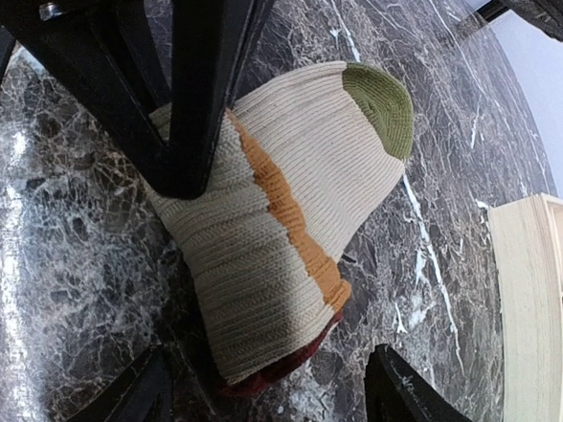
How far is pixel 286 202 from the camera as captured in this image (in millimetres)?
96

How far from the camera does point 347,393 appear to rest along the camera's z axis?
127 mm

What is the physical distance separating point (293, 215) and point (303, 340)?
0.118 feet

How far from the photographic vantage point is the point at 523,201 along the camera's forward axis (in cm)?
20.9

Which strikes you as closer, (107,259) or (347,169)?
(107,259)

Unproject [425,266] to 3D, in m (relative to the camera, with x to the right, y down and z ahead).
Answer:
(0.083, 0.032, 0.175)

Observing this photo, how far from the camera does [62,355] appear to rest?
79 mm

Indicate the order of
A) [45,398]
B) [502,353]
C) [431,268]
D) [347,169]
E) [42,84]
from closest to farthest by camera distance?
[45,398] < [42,84] < [347,169] < [431,268] < [502,353]

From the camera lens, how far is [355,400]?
0.128 m

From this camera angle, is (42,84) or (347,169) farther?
(347,169)

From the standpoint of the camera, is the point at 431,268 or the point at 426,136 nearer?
the point at 431,268

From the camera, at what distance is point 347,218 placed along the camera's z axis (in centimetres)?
14.3

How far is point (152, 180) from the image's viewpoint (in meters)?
0.092

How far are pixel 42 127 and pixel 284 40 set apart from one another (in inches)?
5.11

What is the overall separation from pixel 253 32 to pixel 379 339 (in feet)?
0.452

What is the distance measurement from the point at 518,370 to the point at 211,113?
0.935 feet

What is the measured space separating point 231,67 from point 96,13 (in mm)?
43

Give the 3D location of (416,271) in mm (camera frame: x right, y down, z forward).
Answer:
(75, 33, 169)

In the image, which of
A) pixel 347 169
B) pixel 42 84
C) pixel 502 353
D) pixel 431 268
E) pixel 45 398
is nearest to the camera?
pixel 45 398

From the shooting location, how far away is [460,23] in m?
0.384

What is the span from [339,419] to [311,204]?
0.095m

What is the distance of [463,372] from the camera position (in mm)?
175

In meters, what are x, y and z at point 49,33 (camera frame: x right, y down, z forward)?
(-0.053, -0.042, 0.055)
